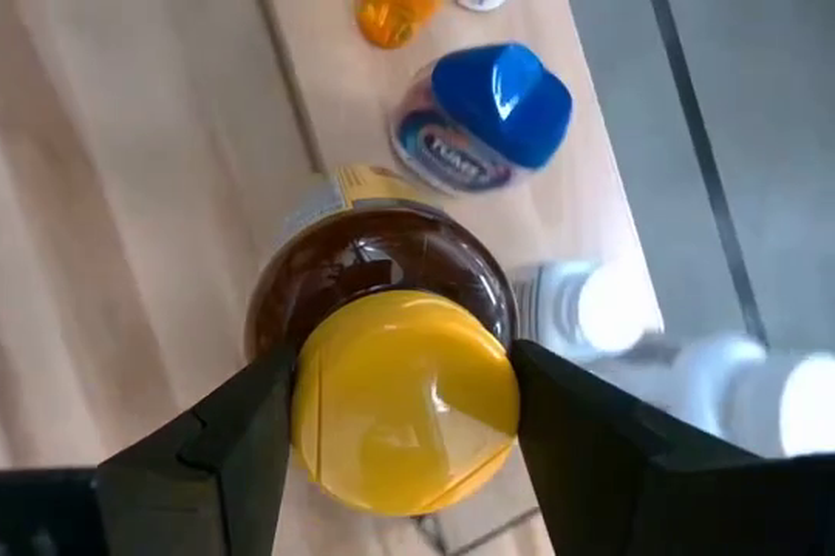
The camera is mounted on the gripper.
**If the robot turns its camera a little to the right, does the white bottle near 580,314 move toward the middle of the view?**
yes

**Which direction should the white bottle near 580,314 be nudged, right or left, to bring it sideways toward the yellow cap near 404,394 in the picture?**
left

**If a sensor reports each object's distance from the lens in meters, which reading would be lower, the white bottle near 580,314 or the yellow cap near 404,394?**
the yellow cap

